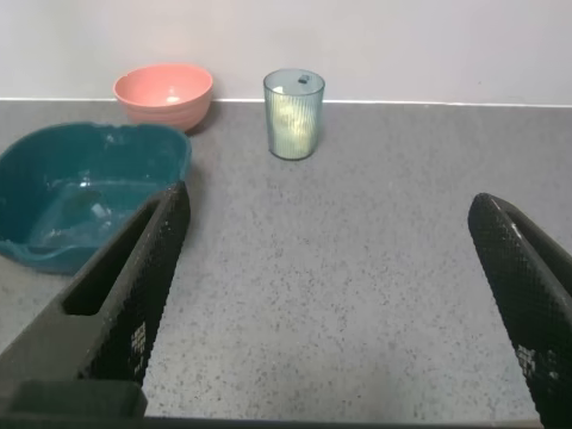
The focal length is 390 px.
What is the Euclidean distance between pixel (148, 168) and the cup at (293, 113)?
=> 0.205 meters
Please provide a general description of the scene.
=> A speckled grey surface extends to a pale wall, with the dark jaws of a gripper visible on both sides. A teal container stands at the left, with a pink bowl behind it. A translucent ribbed cup stands near the wall, and the right side of the surface is largely clear.
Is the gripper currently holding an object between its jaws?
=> No, there is nothing held between the jaws of the gripper.
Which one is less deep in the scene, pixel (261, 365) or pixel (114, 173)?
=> pixel (261, 365)
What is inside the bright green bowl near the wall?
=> The bowl near the wall is pink rather than bright green, and it appears to be empty.
